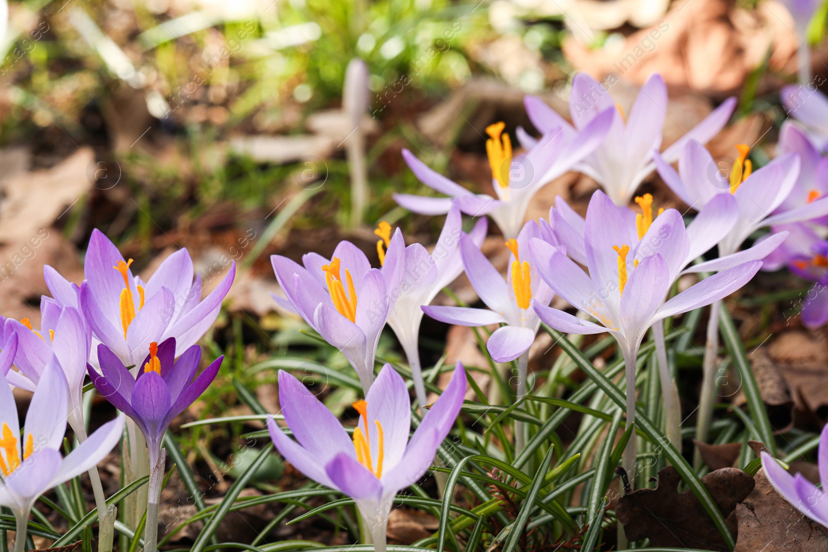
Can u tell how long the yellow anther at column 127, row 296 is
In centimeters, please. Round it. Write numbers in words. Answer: two centimetres
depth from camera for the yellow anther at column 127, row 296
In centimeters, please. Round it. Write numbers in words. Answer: twenty-seven centimetres
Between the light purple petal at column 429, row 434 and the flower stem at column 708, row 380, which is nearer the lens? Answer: the light purple petal
